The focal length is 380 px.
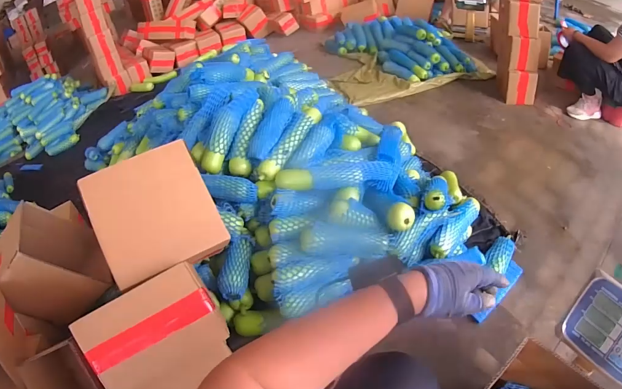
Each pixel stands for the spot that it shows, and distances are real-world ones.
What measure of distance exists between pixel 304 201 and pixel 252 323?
351mm

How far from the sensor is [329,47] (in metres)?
2.246

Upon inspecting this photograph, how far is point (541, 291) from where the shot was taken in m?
0.943

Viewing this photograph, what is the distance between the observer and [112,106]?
2.257m

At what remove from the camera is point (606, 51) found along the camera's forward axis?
3.982 feet

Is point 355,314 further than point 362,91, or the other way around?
point 362,91

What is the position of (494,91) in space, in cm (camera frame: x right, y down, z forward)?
(95.1, -53.9, 174.4)

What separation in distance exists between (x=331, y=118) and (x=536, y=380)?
34.85 inches

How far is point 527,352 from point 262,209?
0.740 m

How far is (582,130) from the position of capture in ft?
4.658

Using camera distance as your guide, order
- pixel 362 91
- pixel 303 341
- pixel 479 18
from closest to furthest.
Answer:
pixel 303 341 → pixel 362 91 → pixel 479 18

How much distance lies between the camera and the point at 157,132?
4.236 ft

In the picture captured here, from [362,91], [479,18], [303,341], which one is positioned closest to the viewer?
[303,341]

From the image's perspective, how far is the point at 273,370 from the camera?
0.361 meters

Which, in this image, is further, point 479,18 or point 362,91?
point 479,18

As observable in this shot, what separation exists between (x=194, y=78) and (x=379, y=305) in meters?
1.057

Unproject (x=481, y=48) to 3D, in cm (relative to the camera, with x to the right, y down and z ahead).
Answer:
(113.1, -97.6, 220.2)

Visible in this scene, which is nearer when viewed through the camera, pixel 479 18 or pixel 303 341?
pixel 303 341

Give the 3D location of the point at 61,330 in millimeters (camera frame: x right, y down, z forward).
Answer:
(-629, 338, 752)

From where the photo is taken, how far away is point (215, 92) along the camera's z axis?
116.1 centimetres

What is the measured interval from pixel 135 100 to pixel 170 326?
2151 mm

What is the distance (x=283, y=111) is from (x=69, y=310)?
793mm

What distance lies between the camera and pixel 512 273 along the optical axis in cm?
98.8
